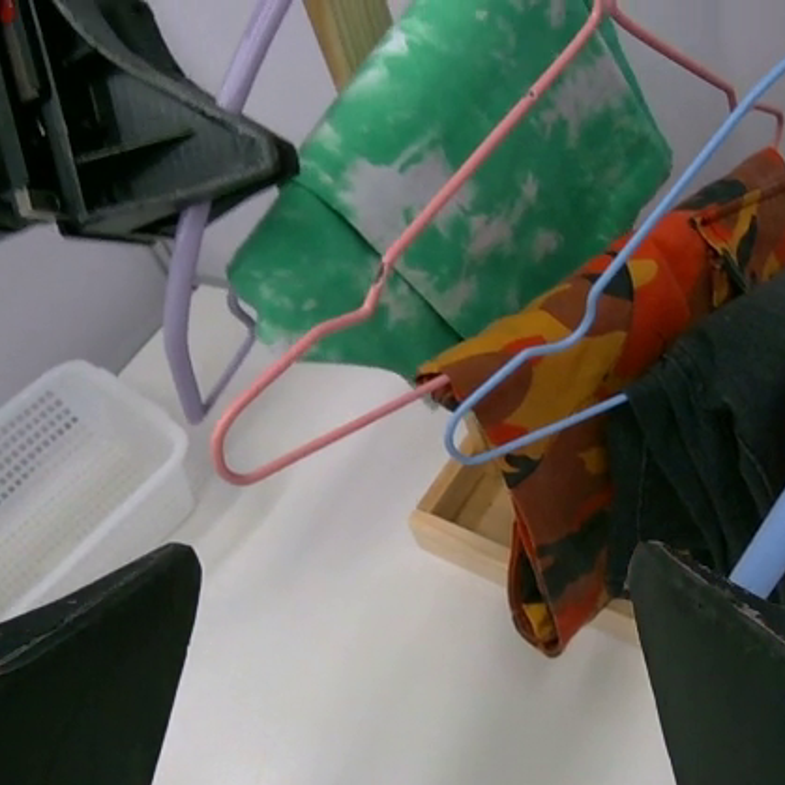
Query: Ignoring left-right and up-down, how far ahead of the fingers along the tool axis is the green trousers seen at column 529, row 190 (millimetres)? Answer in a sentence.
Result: The approach-axis offset between the TCP and the green trousers seen at column 529, row 190 is 267 mm.
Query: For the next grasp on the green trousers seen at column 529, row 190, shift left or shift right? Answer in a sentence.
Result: The side of the gripper that the green trousers seen at column 529, row 190 is on is the right.
